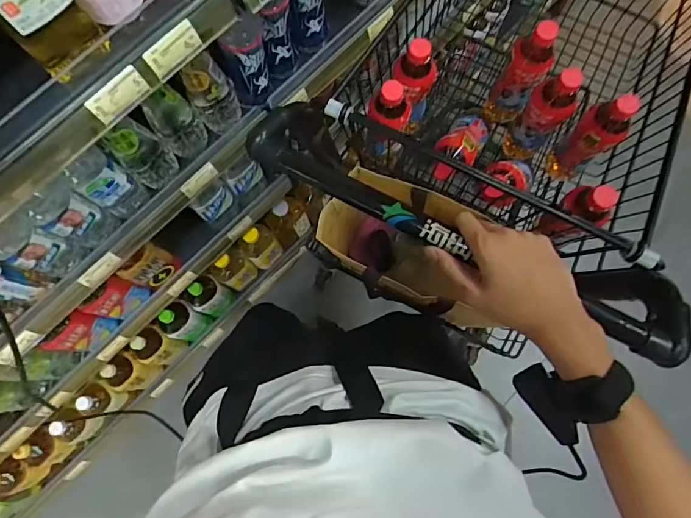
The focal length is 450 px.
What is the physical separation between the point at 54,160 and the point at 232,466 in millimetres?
382

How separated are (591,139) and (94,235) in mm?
745

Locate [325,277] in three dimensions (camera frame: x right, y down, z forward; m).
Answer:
(-0.060, 0.057, 1.387)

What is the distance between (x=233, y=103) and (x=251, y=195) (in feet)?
0.91

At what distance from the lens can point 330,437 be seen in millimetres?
352

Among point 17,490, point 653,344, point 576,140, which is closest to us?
point 653,344

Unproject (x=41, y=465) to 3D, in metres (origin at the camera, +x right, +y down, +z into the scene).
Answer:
(-0.723, 0.492, 1.070)

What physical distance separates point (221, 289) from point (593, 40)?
97.6cm

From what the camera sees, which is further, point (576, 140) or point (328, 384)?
point (576, 140)

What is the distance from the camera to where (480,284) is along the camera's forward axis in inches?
16.76

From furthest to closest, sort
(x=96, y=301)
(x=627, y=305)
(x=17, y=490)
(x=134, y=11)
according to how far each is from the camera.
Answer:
(x=17, y=490)
(x=96, y=301)
(x=627, y=305)
(x=134, y=11)

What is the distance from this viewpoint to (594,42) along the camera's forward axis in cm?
83.3

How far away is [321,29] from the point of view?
760 millimetres

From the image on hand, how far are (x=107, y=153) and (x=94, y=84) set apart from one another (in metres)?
0.14

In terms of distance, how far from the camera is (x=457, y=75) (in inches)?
47.92

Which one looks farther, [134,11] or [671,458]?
[134,11]

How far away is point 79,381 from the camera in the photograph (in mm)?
943

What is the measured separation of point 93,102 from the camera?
478 millimetres

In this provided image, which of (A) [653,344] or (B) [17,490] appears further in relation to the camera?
(B) [17,490]

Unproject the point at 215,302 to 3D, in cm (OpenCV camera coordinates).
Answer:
(-33.7, 11.3, 117.1)

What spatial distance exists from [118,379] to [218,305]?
0.955 ft

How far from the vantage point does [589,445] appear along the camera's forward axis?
0.39 m

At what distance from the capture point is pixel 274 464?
36.4 cm
